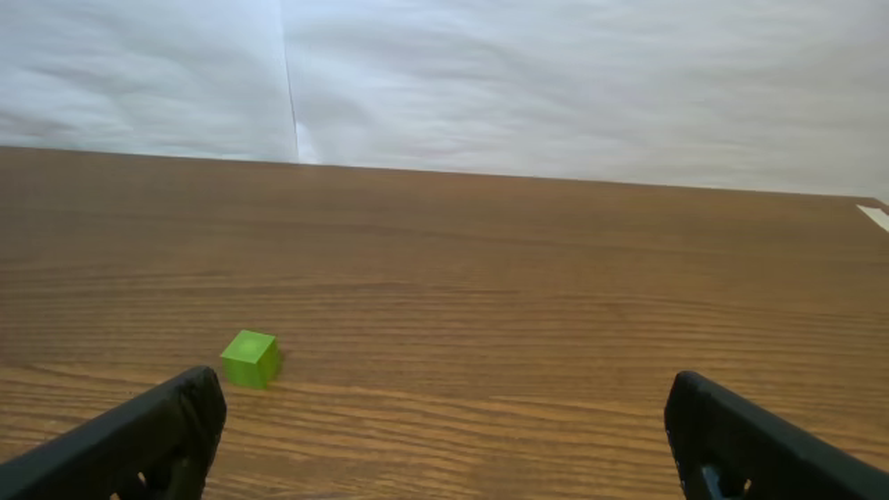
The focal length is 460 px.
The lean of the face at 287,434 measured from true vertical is 90 deg.
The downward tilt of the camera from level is 33 deg.
